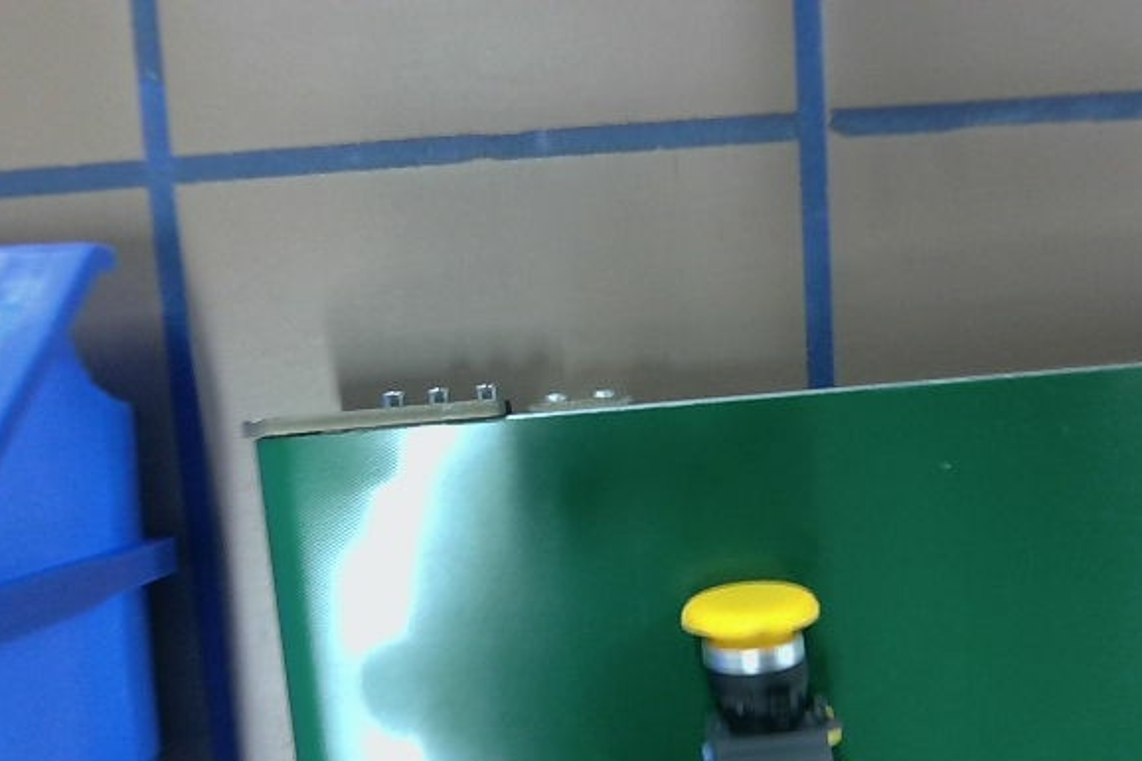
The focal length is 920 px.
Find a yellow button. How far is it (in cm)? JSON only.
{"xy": [749, 613], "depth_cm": 27.1}
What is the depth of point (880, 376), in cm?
34.2
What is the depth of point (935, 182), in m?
0.34
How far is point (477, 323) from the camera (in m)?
0.34
